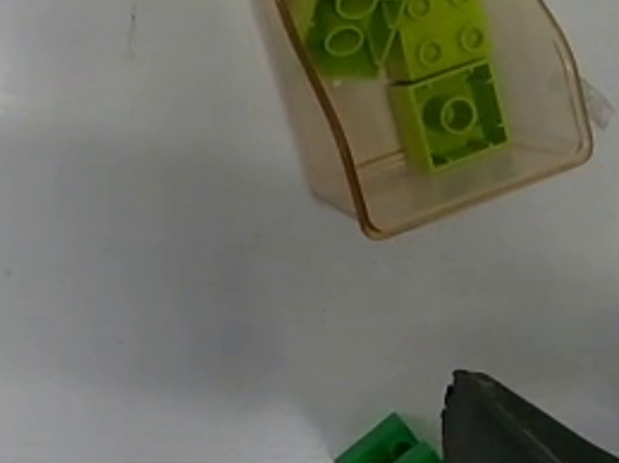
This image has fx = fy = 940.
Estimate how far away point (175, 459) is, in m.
0.362
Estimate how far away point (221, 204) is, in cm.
34.3
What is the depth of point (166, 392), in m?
0.355
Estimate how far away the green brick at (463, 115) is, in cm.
32.9
